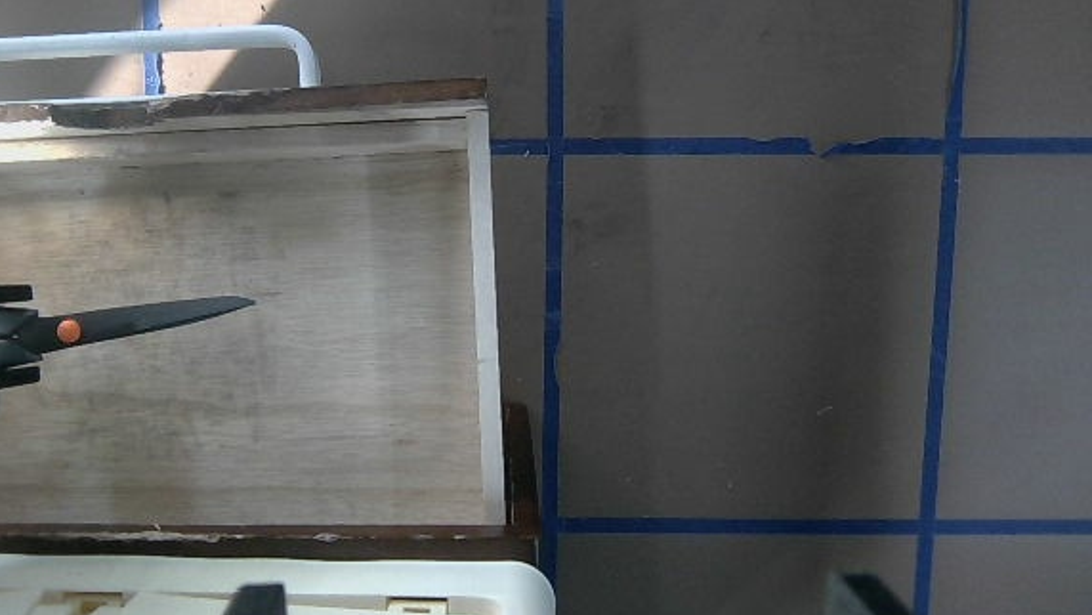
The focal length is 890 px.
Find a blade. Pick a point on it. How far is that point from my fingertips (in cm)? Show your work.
Where the fingertips would meet: at (551, 593), depth ≈ 16.0 cm
Blade: at (50, 333), depth ≈ 37.2 cm
Ahead = object depth − fingertip depth = 37.2 − 16.0 = 21.2 cm
Right of the fingertips ≈ -19.4 cm
Down from the fingertips ≈ -3.3 cm
Total distance = √(ahead² + right² + down²) = √(21.2² + (-19.4)² + (-3.3)²) = 28.9 cm
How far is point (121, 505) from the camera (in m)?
0.432
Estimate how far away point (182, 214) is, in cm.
43.0
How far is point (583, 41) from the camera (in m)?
0.526
